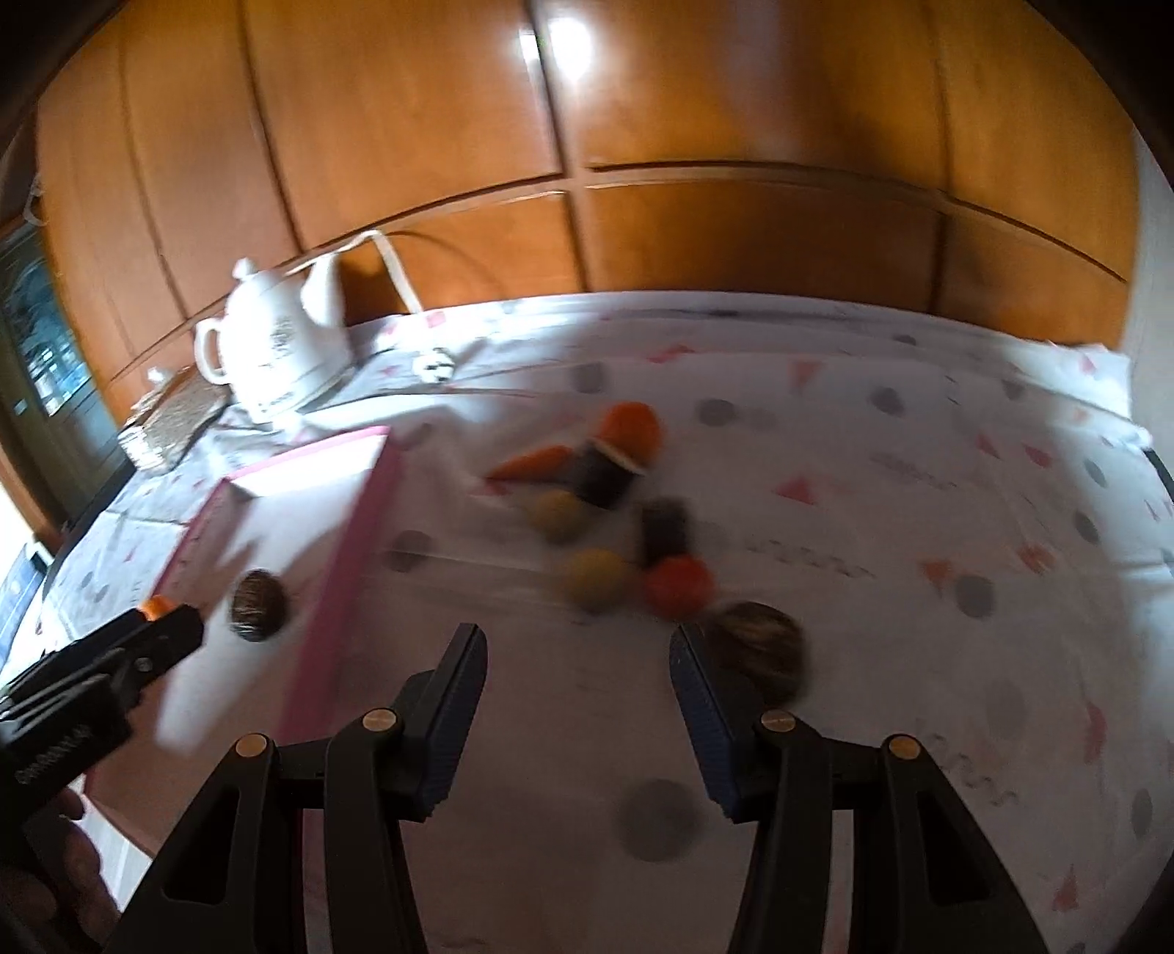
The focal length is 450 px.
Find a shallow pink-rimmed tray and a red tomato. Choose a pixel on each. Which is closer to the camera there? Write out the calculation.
Shallow pink-rimmed tray: at (299, 514), depth ≈ 28.5 cm
Red tomato: at (679, 588), depth ≈ 18.2 cm
Compare the depths: 18.2 < 28.5
Closer: red tomato
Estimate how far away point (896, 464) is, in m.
0.235
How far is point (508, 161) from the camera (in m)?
0.351
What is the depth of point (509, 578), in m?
0.220
